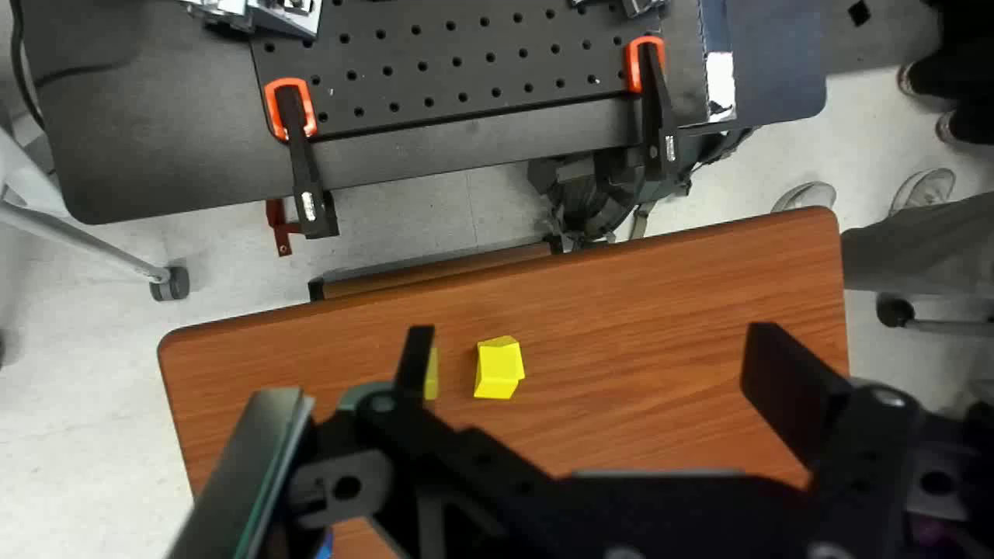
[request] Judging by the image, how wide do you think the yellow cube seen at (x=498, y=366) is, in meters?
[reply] 0.036 m.
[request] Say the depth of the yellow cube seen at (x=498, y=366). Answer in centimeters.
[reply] 44.3 cm.
